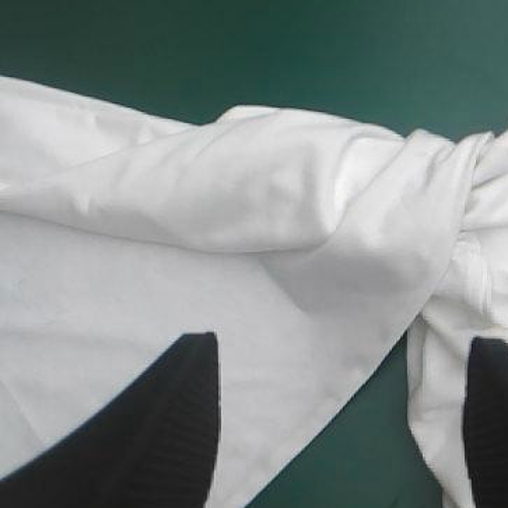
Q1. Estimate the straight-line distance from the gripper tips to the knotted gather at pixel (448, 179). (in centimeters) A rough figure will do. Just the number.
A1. 22

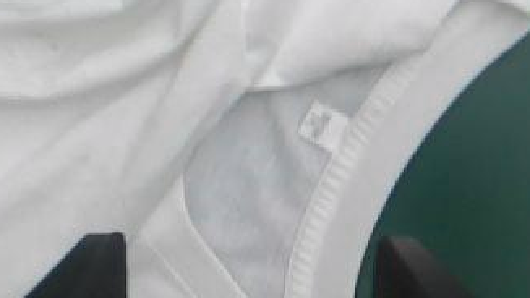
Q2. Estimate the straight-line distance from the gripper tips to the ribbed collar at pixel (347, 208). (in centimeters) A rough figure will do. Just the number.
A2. 19

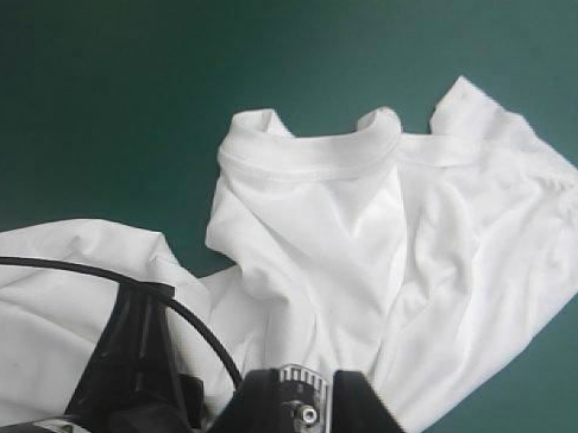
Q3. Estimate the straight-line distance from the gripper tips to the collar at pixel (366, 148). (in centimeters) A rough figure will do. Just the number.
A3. 27

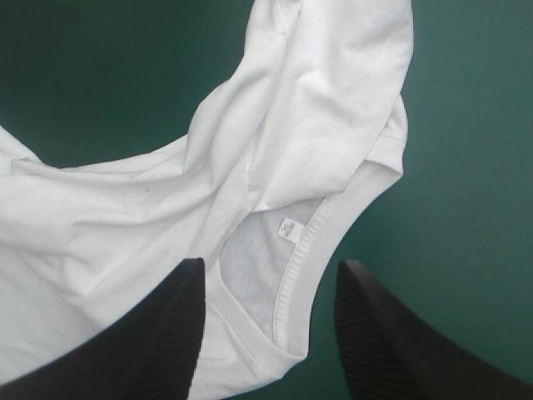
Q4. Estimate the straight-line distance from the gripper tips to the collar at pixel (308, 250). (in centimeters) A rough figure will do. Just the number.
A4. 17

